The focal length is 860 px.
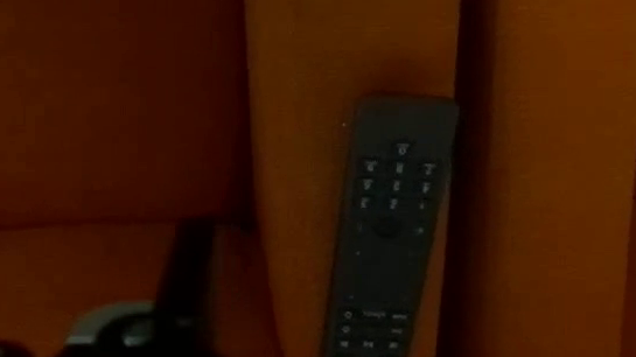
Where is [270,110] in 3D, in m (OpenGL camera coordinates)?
(-0.025, 0.035, -0.439)

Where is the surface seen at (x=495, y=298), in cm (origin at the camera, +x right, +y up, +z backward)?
(9.5, -6.4, -46.6)

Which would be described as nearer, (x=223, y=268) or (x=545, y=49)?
(x=545, y=49)

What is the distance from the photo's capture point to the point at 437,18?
385mm

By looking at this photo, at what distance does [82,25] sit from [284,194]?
21.2 cm

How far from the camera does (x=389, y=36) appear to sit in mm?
384

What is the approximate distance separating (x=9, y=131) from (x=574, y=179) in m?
0.368

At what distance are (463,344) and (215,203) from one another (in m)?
0.218

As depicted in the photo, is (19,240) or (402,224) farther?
(19,240)

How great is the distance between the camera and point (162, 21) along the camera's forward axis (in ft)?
1.838

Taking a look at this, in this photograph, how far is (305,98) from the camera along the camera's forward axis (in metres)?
0.392

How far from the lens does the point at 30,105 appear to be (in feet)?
1.865

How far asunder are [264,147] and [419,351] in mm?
141

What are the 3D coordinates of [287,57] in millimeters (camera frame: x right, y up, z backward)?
(-14, 56, -390)

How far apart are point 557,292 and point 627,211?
56mm

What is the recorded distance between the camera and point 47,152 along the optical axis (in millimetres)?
586

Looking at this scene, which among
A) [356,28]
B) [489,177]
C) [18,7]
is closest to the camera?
[356,28]

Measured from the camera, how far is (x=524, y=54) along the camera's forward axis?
40.0 cm

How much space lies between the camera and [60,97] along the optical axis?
1.868ft

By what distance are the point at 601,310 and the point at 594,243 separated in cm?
4.5

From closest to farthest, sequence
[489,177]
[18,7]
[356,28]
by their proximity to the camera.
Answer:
1. [356,28]
2. [489,177]
3. [18,7]

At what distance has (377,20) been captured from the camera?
1.243ft

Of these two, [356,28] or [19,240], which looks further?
[19,240]
